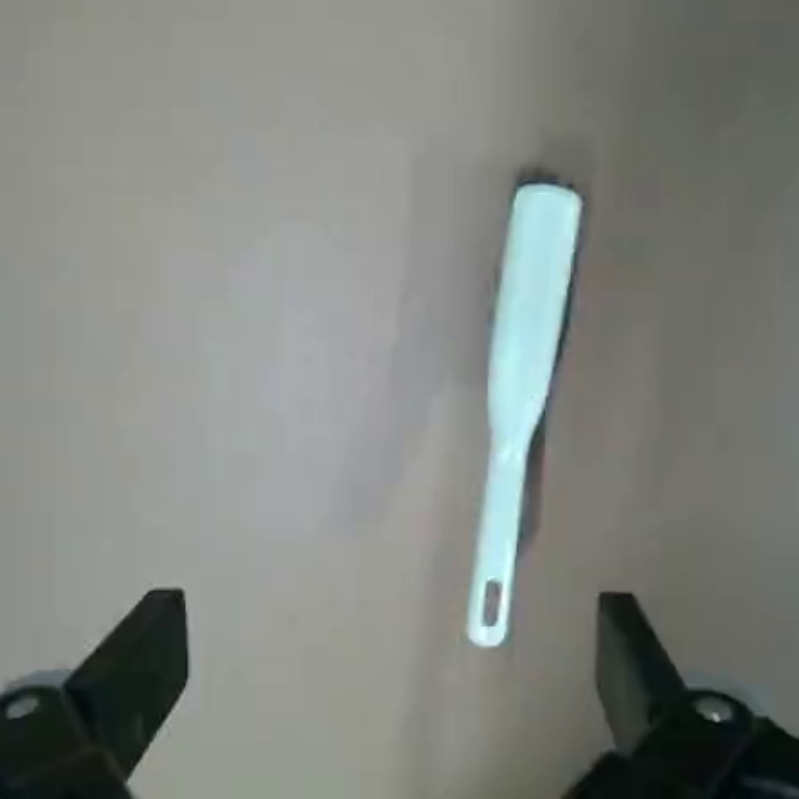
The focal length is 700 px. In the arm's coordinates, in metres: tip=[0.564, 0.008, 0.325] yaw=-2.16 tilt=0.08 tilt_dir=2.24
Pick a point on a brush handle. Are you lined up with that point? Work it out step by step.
Brush handle: pixel (499, 524)
Spot straight below the gripper: (441, 354)
Gap right in the picture ≈ 0.037 m
Gap up in the picture ≈ -0.091 m
Picture right, in the arm's axes = (cos(yaw), sin(yaw)) = (cos(-2.16), sin(-2.16)) = (-0.556, -0.831)
Picture up, in the arm's axes = (-sin(yaw), cos(yaw)) = (0.831, -0.556)
Move = gap right · picture right + gap up · picture up = 0.037 · (-0.556, -0.831) + (-0.091) · (0.831, -0.556) = (-0.096, 0.020) m
Target = tip + move = (0.564, 0.008) + (-0.096, 0.020) = (0.468, 0.028) m
Length of the move = √((-0.096)² + 0.020²) = 0.098 m
Lined up (within 0.02 m)? 0.098 ≥ 0.02, so no
